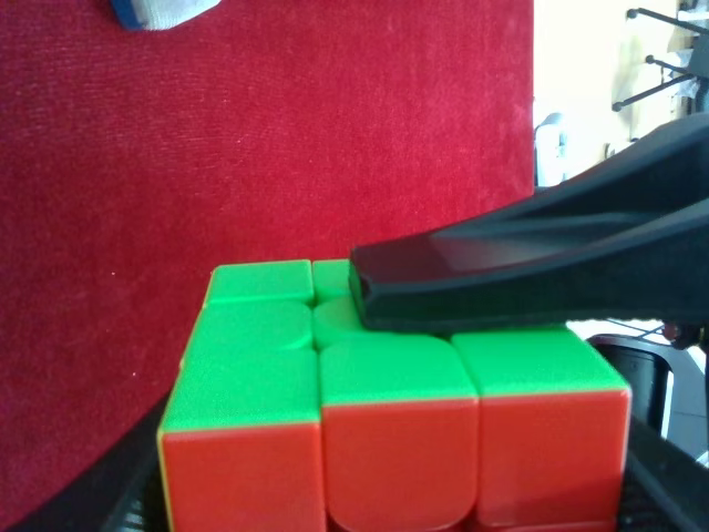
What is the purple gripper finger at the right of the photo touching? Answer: The gripper finger is black, not purple.
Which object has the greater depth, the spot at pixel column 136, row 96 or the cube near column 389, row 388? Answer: the spot at pixel column 136, row 96
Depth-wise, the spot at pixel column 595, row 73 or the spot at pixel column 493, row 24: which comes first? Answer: the spot at pixel column 493, row 24
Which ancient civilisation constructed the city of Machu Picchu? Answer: The Inca civilisation constructed Machu Picchu.
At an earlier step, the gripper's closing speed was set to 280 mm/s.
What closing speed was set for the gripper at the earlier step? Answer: 280 mm/s
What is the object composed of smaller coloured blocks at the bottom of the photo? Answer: It is a puzzle cube of the Rubik's type.
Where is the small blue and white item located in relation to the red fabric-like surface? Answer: The blue and white item is on the red surface, at the top edge of the photo.
